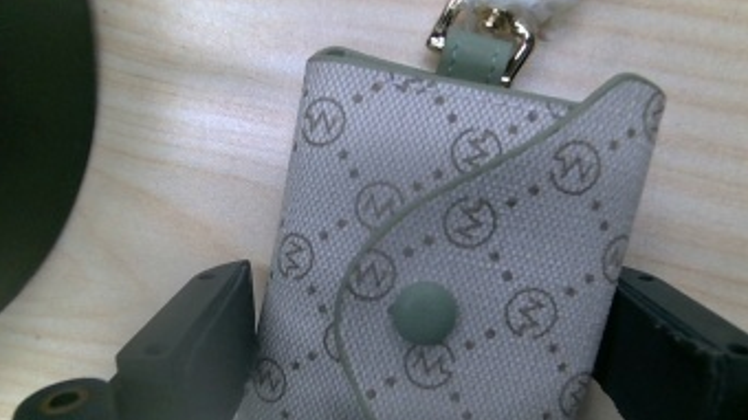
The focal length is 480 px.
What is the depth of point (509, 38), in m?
0.09
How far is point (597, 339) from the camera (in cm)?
8.1
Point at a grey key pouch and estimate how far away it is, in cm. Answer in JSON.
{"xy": [427, 317], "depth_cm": 7.5}
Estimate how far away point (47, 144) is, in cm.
9.4
